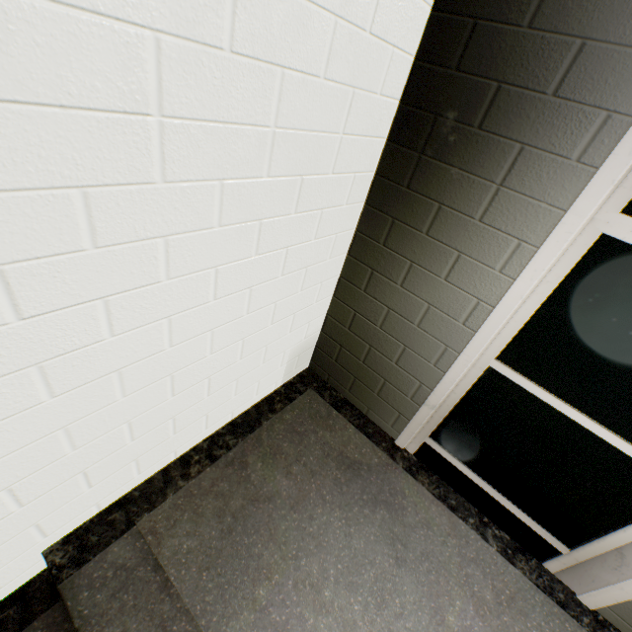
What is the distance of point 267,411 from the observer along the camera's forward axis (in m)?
2.25

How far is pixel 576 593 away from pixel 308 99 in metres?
2.90

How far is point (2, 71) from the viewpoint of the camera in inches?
22.5

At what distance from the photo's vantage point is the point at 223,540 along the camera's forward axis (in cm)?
161

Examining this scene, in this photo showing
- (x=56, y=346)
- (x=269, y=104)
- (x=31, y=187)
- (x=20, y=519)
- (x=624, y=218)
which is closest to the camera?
(x=31, y=187)

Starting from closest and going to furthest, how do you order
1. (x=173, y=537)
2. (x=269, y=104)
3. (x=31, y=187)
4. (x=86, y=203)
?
(x=31, y=187)
(x=86, y=203)
(x=269, y=104)
(x=173, y=537)

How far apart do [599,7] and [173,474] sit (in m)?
2.70

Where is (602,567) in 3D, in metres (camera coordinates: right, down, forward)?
(1.60, 1.40, 1.76)

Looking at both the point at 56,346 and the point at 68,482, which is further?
the point at 68,482

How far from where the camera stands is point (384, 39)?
4.03 feet

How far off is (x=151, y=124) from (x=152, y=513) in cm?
176

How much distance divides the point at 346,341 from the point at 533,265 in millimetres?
1241

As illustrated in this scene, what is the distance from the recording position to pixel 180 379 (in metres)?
1.47

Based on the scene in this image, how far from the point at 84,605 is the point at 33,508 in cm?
49

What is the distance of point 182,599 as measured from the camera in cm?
140

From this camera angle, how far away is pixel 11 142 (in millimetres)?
631

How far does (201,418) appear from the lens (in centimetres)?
182

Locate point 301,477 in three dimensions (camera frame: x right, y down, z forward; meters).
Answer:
(-0.09, 1.00, 1.95)

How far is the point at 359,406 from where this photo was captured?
244 centimetres

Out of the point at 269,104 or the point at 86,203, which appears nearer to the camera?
the point at 86,203

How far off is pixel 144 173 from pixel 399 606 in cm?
216

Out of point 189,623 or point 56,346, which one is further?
point 189,623

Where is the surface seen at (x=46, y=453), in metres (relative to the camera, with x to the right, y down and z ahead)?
(-0.96, 0.49, 1.13)
